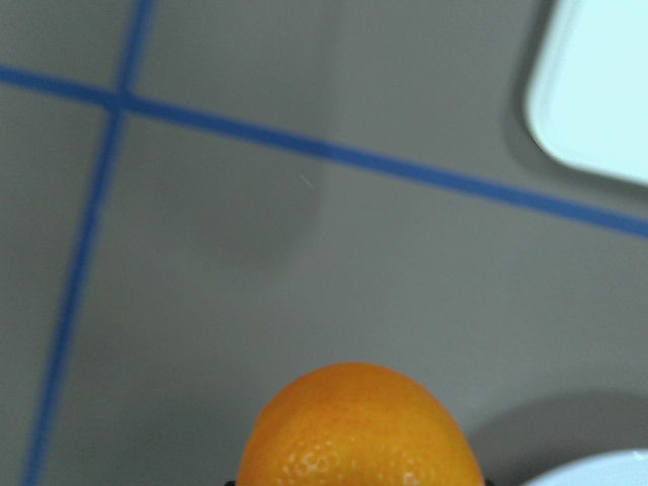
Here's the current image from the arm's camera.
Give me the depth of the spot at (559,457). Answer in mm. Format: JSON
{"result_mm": 279}
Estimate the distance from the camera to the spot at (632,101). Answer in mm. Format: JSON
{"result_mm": 254}
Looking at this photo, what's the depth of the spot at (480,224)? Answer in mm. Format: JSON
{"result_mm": 265}
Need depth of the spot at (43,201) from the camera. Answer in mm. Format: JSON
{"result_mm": 265}
